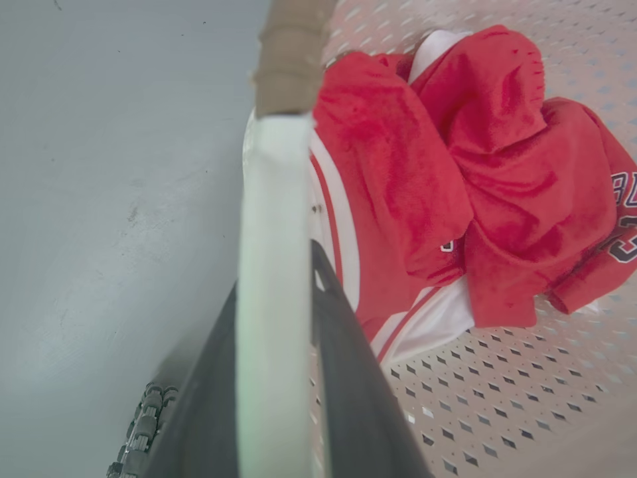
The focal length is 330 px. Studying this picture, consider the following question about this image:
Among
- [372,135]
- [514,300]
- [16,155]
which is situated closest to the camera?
[372,135]

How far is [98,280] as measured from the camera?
1.363 ft

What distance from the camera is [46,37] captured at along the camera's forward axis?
36.9 cm

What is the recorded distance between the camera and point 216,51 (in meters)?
0.42

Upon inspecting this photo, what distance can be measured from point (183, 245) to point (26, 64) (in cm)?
30.6

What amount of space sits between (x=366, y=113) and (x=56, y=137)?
1.372ft

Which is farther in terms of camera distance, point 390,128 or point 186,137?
point 186,137

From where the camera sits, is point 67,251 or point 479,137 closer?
point 479,137

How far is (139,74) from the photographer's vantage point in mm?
404

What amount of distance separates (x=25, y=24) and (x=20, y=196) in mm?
220

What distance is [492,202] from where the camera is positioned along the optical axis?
0.22m

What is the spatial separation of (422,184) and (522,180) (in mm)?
69

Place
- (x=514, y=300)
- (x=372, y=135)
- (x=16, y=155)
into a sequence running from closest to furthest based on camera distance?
(x=372, y=135)
(x=514, y=300)
(x=16, y=155)

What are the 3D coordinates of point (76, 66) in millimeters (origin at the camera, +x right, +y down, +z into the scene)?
(-313, -225, 384)

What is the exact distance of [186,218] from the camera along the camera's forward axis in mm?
445

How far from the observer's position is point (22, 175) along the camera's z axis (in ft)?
1.25

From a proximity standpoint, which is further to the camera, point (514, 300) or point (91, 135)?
point (91, 135)

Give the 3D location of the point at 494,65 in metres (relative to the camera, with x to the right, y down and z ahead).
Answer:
(0.099, -0.099, 0.184)

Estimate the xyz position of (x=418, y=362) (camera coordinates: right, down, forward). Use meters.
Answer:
(0.074, 0.092, 0.250)

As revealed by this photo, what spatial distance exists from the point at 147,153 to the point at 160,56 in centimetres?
13.1

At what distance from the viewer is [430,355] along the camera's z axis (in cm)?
25.3

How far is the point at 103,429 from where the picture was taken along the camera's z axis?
0.41 meters

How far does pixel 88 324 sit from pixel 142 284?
3.36 inches
